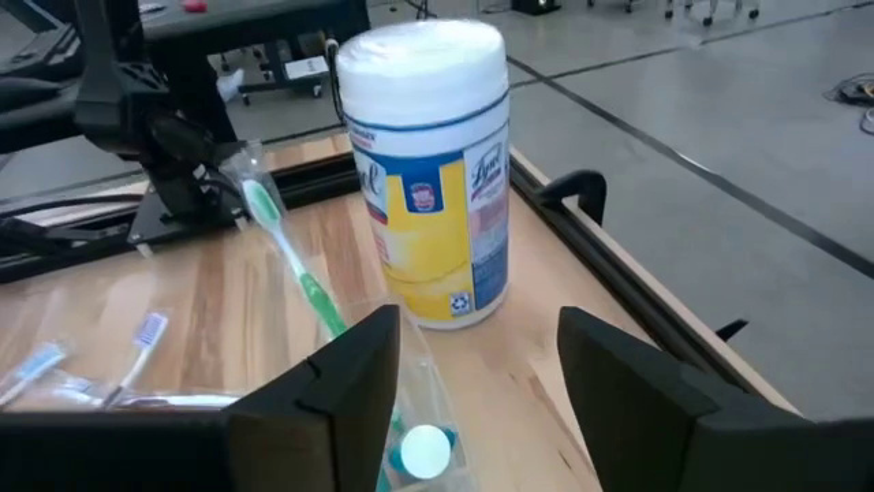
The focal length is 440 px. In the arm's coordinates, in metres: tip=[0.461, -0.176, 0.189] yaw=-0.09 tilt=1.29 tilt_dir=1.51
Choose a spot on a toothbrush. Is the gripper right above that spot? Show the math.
Toothbrush: at (153, 325)
Going straight down, the gripper lands: below the image
Gap right in the image ≈ -0.277 m
Gap up in the image ≈ 0.186 m
Image right, in the arm's axes = (cos(yaw), sin(yaw)) = (cos(-0.09), sin(-0.09)) = (0.996, -0.090)
Image up, in the arm's axes = (-sin(yaw), cos(yaw)) = (0.090, 0.996)
Move = gap right · image right + gap up · image up = -0.277 · (0.996, -0.090) + 0.186 · (0.090, 0.996) = (-0.259, 0.210) m
New position = tip + move = (0.461, -0.176) + (-0.259, 0.210) = (0.202, 0.034) m
Distance to move = √((-0.259)² + 0.210²) = 0.333 m
Lined up (within 0.02 m)? 0.333 ≥ 0.02, so no
